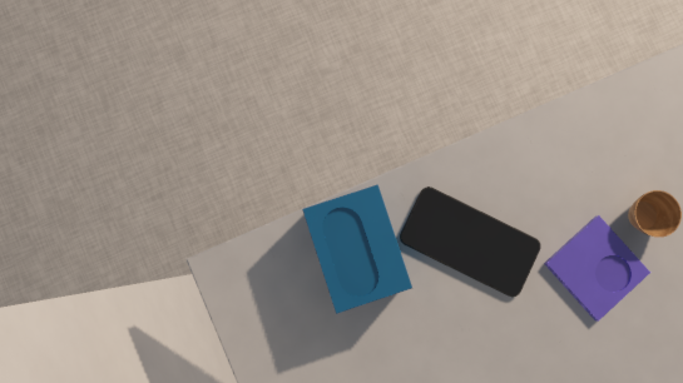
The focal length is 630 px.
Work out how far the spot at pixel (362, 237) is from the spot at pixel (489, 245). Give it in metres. 0.147 m
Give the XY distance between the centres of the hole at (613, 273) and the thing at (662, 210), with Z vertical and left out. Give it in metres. 0.073 m
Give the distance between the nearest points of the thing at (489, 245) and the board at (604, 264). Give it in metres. 0.011 m
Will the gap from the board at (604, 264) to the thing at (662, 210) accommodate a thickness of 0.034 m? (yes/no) no
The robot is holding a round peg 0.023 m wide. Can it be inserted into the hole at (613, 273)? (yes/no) yes
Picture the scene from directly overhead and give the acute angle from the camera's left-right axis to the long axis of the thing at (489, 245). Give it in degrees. 26 deg
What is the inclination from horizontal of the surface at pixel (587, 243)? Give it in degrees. 0 deg
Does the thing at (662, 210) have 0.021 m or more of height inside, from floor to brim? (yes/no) yes
